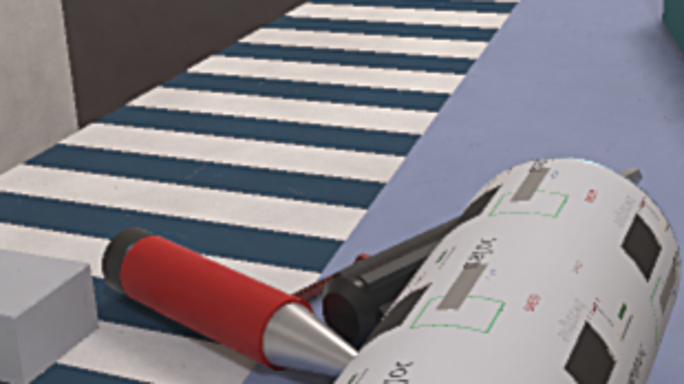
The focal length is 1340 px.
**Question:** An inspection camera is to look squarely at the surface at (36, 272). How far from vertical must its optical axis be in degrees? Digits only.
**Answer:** 0

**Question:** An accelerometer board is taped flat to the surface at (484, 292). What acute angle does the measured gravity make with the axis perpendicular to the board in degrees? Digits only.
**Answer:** 0

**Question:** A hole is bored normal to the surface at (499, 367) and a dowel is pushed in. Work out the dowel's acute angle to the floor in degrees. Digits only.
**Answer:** 69

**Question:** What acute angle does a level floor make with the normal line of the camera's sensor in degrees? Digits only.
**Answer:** 22

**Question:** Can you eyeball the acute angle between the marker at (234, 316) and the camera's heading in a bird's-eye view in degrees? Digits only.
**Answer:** 43

